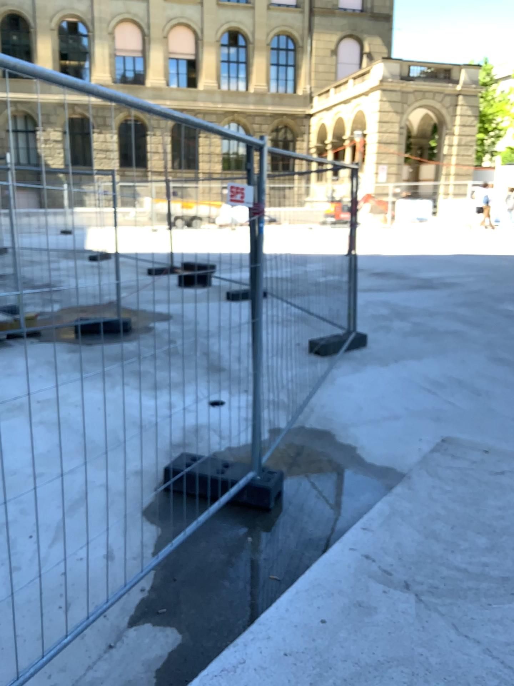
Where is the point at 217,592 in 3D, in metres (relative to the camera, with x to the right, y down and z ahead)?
(-0.18, 1.10, 2.53)

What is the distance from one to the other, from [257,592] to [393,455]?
1621 millimetres

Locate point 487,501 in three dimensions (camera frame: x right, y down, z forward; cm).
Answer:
(125, 87, 314)

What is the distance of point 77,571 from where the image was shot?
260cm

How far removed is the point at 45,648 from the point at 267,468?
1640mm

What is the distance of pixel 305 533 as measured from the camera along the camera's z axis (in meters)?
2.99

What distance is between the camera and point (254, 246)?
298 cm

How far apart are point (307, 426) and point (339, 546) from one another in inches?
69.8

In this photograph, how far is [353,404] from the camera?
4754 mm

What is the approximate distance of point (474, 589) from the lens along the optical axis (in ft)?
7.77

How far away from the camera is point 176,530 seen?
3.04 meters

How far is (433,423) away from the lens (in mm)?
4336

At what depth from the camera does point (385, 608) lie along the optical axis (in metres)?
2.23

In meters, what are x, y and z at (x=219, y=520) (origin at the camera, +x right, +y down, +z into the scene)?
(-0.21, 0.95, 3.08)

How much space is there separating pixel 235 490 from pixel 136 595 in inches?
33.7

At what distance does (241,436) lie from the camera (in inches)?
161
